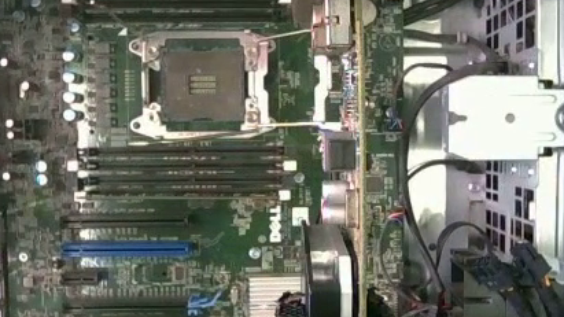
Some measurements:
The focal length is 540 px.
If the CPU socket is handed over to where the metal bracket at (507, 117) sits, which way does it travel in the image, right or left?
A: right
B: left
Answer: A
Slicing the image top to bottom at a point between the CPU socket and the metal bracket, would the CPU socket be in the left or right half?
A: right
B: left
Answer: B
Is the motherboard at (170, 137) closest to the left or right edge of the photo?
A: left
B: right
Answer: A
